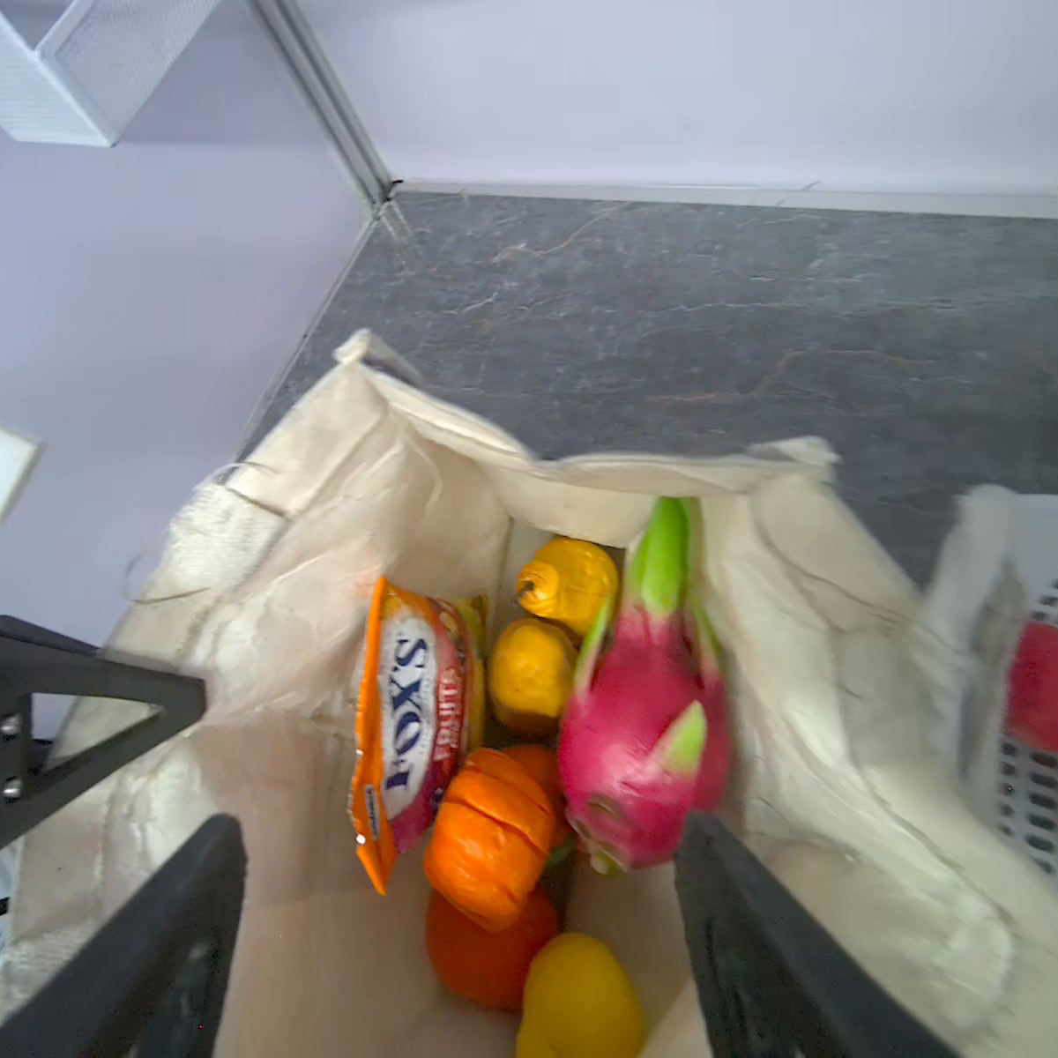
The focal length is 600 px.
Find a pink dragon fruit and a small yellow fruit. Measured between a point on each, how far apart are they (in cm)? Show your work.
Pink dragon fruit: pixel (647, 725), depth: about 28.0 cm
Small yellow fruit: pixel (583, 1019), depth: about 27.2 cm
Gap in the image plane: about 12.8 cm
Depth gap = 28.0 - 27.2 = 0.8 cm
Straight-line distance = sqrt(gap in the image plane^2 + depth gap^2) = sqrt(12.8^2 + 0.8^2) = 12.8 cm
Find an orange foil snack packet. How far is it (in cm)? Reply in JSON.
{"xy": [424, 674], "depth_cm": 30.8}
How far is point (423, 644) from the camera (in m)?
0.31
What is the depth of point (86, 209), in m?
0.54
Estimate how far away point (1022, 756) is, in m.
0.30
